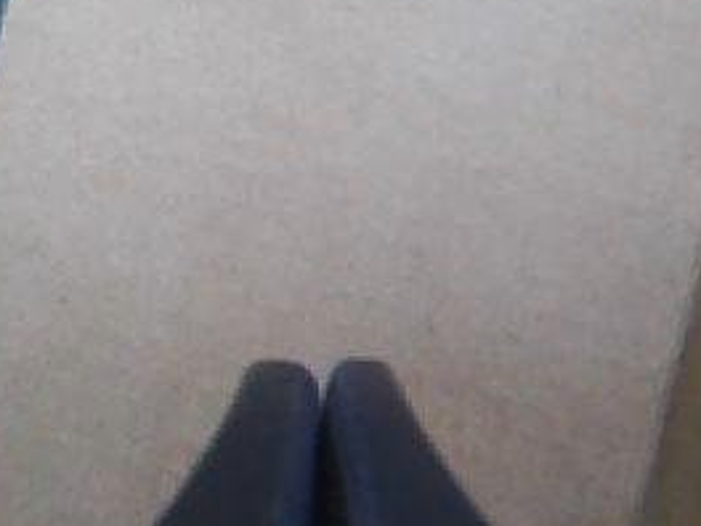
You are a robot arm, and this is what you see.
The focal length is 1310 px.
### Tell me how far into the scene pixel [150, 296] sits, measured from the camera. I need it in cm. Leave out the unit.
18.6

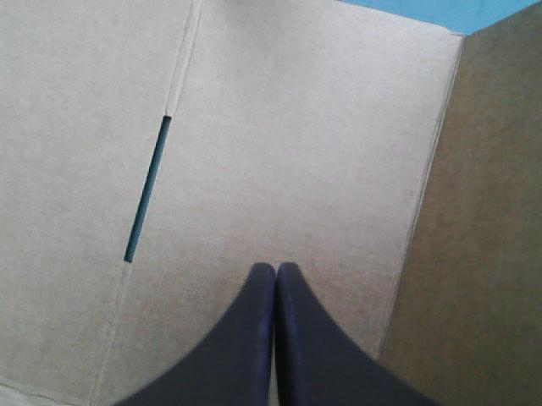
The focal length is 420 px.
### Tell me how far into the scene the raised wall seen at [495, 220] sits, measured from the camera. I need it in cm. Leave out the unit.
11.8

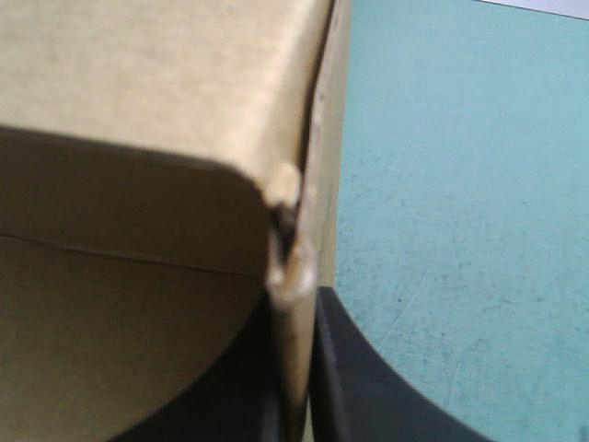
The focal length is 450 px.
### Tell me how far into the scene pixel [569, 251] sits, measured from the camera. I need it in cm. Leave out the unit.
30.2

